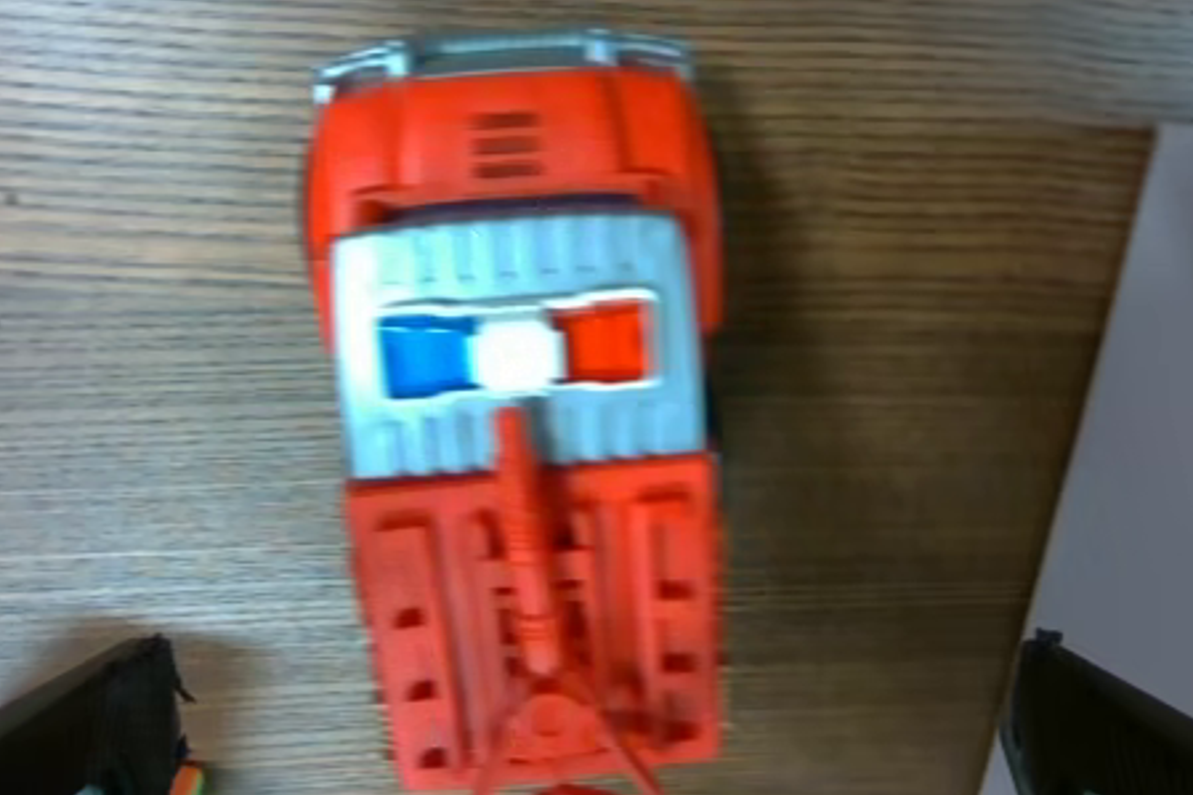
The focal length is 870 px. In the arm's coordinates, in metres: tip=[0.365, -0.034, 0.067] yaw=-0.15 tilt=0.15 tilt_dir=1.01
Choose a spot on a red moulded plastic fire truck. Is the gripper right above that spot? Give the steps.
Red moulded plastic fire truck: pixel (524, 509)
Where the gripper would land: (582, 611)
Gap right in the picture ≈ -0.007 m
Gap up in the picture ≈ 0.015 m
Picture right, in the arm's axes = (cos(yaw), sin(yaw)) = (cos(-0.15), sin(-0.15)) = (0.989, -0.149)
Picture up, in the arm's axes = (-sin(yaw), cos(yaw)) = (0.149, 0.989)
Move = gap right × picture right + gap up × picture up = -0.007 × (0.989, -0.149) + 0.015 × (0.149, 0.989) = (-0.005, 0.016) m
Goal = tip + move = (0.365, -0.034) + (-0.005, 0.016) = (0.360, -0.018) m
Length of the move = √((-0.005)² + 0.016²) = 0.017 m
Lined up (within 0.02 m)? 0.017 < 0.02, so yes
